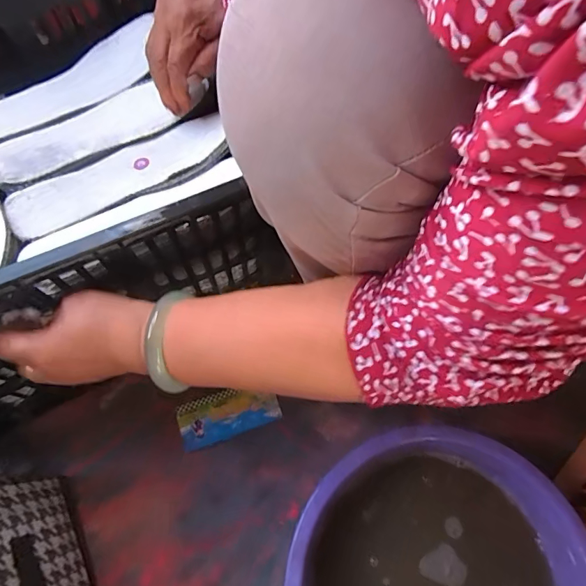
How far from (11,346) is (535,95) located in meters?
0.342

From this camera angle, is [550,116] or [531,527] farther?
[531,527]

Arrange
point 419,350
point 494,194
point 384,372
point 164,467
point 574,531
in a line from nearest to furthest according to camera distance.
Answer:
point 494,194 < point 419,350 < point 384,372 < point 574,531 < point 164,467

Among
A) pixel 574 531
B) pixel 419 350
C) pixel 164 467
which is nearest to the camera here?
pixel 419 350

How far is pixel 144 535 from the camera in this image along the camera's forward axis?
46.3 centimetres

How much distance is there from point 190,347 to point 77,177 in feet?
0.772

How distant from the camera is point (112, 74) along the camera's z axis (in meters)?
0.444

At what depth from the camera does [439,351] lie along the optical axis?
20.0 cm

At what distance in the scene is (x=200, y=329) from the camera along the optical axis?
287 millimetres

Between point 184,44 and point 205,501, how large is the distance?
1.570 ft

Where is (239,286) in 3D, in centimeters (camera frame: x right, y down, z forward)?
(-6.6, -0.8, 50.0)

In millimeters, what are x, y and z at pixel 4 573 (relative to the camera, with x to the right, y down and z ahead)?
(-250, 243, 350)

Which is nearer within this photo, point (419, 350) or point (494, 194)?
point (494, 194)

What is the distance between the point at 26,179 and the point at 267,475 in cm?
41.6

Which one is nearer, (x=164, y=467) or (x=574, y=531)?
(x=574, y=531)

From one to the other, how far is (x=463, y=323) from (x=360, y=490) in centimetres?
31.9

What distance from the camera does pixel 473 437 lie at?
405 mm

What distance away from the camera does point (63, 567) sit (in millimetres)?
411

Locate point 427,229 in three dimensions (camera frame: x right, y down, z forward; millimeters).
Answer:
(62, -29, 184)

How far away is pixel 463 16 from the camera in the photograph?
0.359ft

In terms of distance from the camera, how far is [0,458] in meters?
0.488

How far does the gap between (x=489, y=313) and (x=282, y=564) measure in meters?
0.421

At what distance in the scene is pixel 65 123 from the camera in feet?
1.379
